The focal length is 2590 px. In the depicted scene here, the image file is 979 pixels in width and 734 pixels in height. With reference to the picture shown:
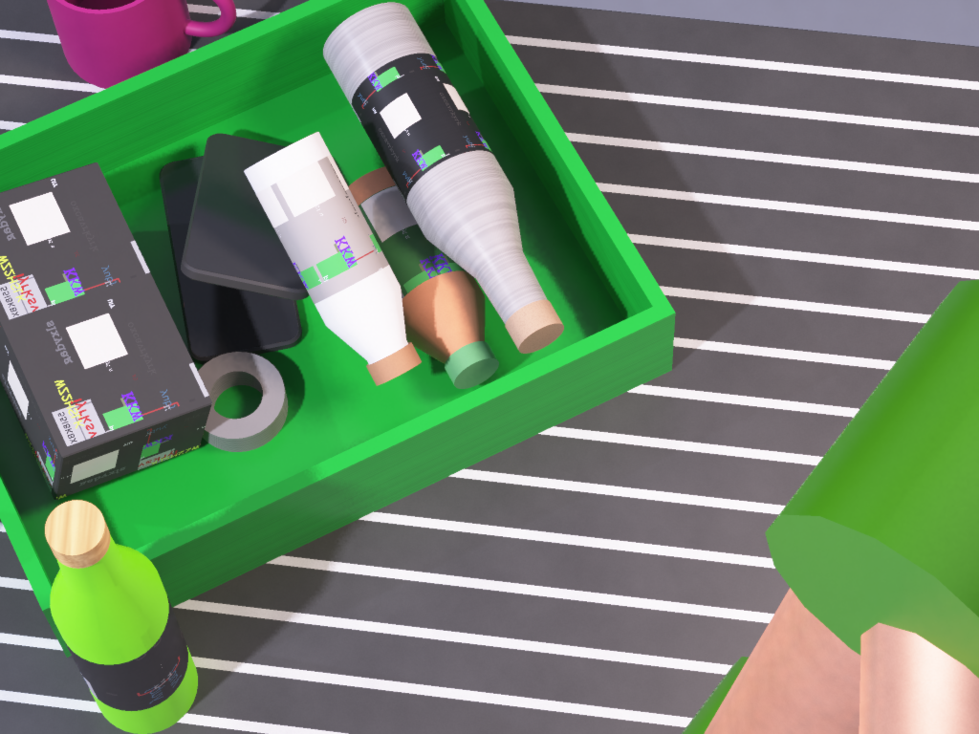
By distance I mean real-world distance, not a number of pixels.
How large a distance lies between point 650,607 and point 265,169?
0.34 metres

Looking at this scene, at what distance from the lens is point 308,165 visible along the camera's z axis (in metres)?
1.49

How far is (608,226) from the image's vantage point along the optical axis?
60.54 inches

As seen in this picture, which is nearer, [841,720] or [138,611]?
[841,720]

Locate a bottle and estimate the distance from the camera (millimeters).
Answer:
[118,623], 1351 millimeters

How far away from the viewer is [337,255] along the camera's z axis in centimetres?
148.7

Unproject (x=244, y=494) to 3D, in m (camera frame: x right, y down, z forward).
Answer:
(-0.146, 0.076, 1.547)

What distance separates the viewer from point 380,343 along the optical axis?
4.922ft

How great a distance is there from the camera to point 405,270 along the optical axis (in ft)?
5.09

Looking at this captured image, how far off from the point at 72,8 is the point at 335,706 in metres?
0.47

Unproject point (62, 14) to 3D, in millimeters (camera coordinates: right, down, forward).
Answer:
(-267, -220, 1621)

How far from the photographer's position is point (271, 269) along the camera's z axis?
1.52 m

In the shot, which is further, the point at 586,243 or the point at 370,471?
the point at 586,243

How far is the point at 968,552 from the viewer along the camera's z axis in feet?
2.77

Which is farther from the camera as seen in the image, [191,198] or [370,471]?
[191,198]

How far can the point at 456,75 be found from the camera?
5.494 ft

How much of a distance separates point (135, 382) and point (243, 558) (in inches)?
4.73

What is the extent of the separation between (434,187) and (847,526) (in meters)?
0.70
